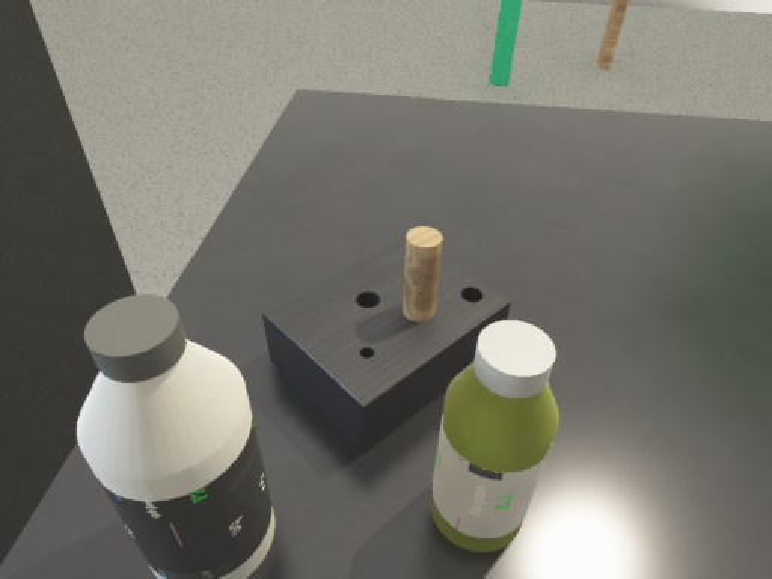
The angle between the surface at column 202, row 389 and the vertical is 32 deg.
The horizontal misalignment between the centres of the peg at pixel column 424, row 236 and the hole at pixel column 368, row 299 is 1.3 inches.
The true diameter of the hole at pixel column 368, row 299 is 0.6 inches.
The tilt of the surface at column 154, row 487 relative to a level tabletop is 90 deg.
